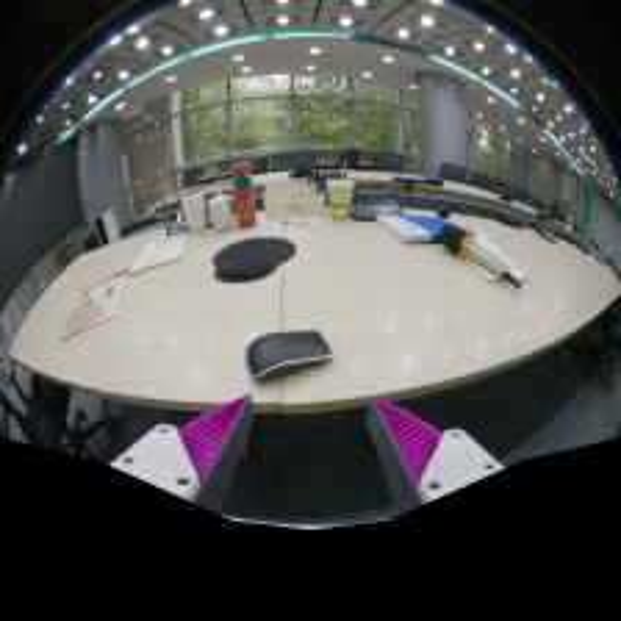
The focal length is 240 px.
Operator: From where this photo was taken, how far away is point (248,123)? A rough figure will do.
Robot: Approximately 401 cm.
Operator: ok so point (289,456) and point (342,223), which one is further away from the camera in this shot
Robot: Point (289,456).
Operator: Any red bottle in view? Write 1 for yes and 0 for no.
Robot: 1
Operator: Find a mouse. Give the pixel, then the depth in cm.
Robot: (286,353), 29 cm
